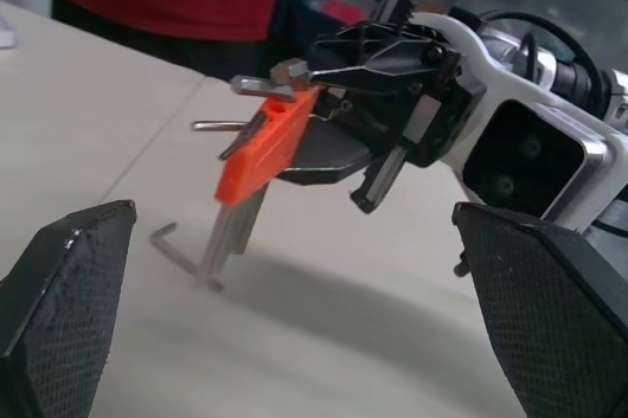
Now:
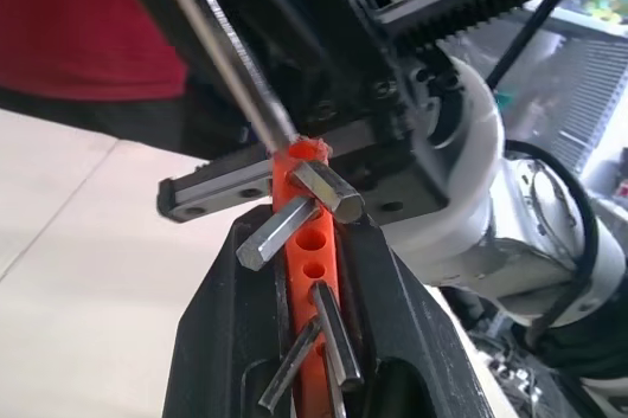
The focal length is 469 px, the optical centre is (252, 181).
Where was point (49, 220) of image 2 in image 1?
[152, 137]
